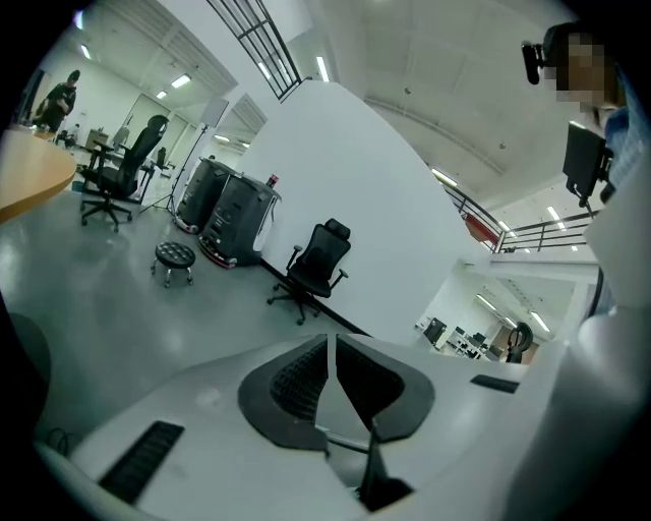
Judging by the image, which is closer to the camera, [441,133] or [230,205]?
[230,205]

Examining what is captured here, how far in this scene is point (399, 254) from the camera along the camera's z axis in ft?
6.439

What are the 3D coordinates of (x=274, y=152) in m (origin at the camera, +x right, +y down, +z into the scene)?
(-0.962, -1.884, 2.290)

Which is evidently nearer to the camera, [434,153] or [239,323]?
[239,323]

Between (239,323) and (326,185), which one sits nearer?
(239,323)

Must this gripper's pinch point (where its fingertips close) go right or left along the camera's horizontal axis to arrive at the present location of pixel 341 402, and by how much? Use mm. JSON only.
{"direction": "right", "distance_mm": 82}

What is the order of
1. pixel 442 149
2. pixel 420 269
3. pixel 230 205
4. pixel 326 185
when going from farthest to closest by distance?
pixel 442 149
pixel 326 185
pixel 420 269
pixel 230 205

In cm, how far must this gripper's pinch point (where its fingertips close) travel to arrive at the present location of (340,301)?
205.9

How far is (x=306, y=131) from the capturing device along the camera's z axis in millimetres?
2153

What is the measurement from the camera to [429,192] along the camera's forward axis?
187.6cm

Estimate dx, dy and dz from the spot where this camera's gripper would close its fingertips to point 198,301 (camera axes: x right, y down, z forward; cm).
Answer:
(-107.3, 29.4, 90.3)

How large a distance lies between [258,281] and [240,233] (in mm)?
660

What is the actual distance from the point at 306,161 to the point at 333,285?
192.3 centimetres

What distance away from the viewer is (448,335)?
424.2 cm

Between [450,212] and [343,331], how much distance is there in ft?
7.482

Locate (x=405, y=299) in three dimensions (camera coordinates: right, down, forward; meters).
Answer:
(1.051, 0.557, 1.953)

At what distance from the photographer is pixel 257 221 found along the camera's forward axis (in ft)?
6.097

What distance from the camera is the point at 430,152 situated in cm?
495.2

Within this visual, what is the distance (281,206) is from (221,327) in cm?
183.0

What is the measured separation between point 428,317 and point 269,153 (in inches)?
242.10

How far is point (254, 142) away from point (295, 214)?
1894 millimetres

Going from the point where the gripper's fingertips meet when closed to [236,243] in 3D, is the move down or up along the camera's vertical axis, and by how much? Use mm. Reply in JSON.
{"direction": "up", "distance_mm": 243}

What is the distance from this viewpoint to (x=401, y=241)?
1955mm

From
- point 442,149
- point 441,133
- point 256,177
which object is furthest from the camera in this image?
point 442,149

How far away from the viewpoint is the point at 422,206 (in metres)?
1.896

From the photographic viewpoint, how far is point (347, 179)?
204.9 cm

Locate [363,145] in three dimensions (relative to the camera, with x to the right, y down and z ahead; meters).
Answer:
(0.527, -1.745, 1.995)
